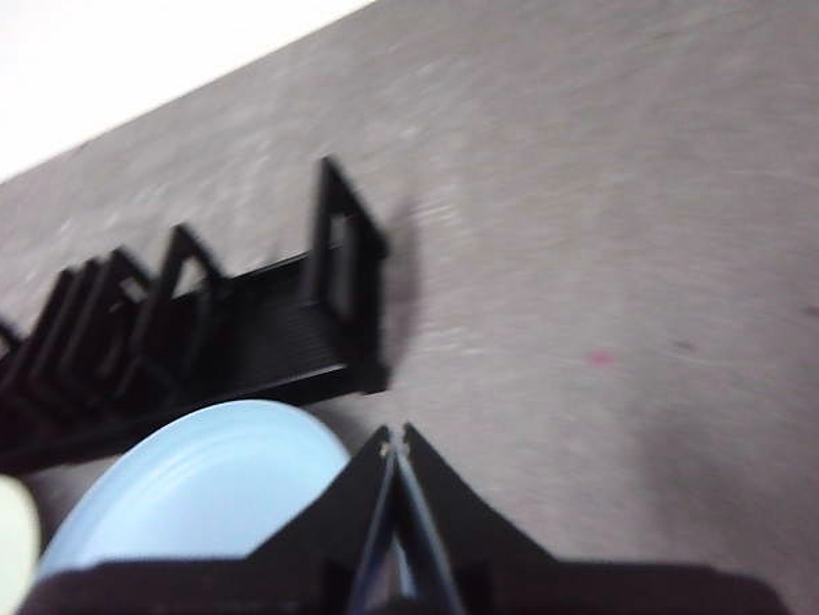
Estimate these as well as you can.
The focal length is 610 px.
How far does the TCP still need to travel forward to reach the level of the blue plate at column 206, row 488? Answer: approx. 17.1 centimeters
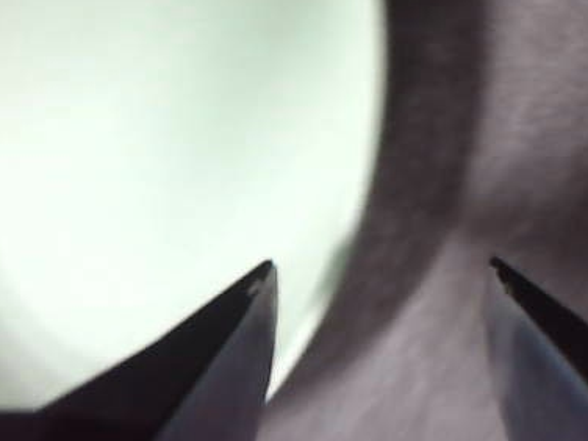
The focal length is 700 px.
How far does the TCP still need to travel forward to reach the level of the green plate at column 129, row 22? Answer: approx. 9.1 centimeters
